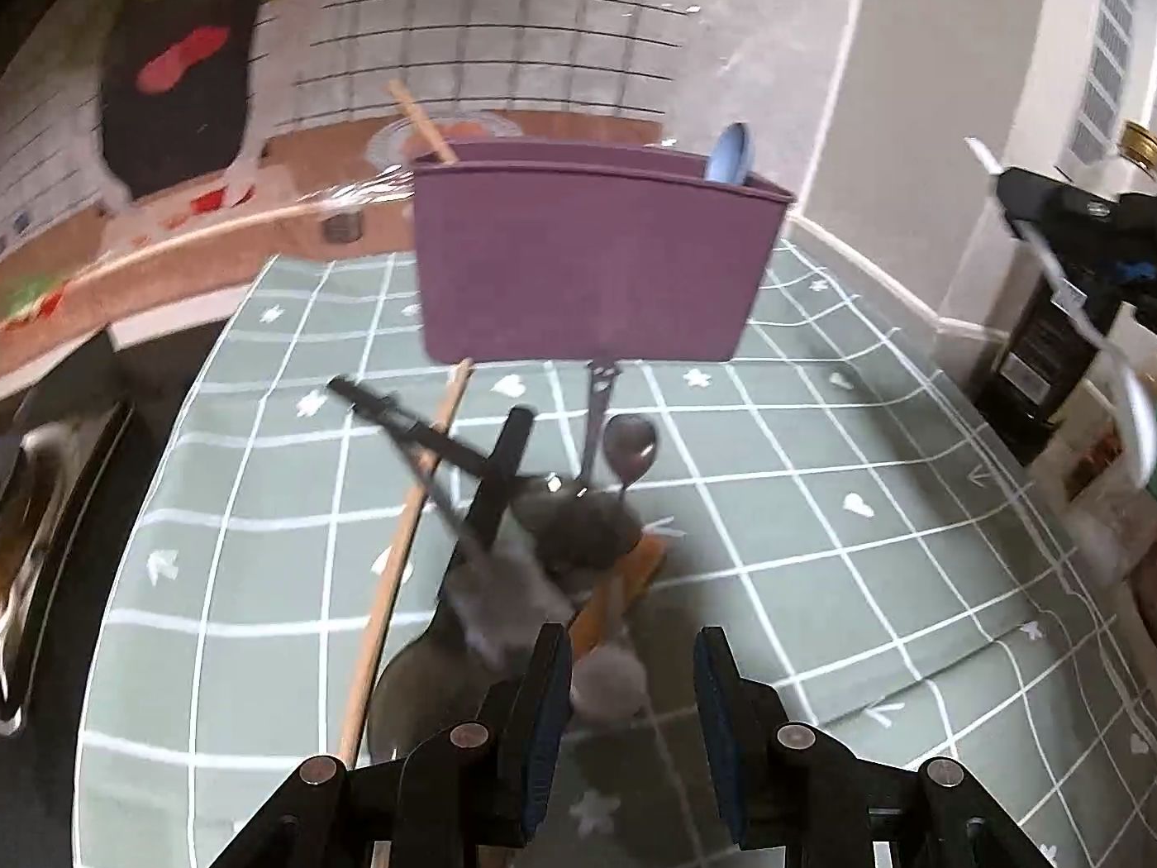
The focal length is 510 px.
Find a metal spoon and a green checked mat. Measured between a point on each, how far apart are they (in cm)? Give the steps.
Metal spoon: at (632, 446), depth: about 21.7 cm
Green checked mat: at (835, 475), depth: about 23.0 cm
Difference in the image plane: about 9.8 cm
Depth difference = 23.0 - 21.7 = 1.3 cm
Distance = sqrt(difference in the image plane^2 + depth difference^2) = sqrt(9.8^2 + 1.3^2) = 9.9 cm
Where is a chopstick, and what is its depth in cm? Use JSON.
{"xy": [397, 558], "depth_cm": 16.3}
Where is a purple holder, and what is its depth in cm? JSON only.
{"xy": [595, 269], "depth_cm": 22.0}
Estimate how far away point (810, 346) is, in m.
0.316
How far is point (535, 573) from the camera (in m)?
0.166
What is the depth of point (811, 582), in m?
0.184
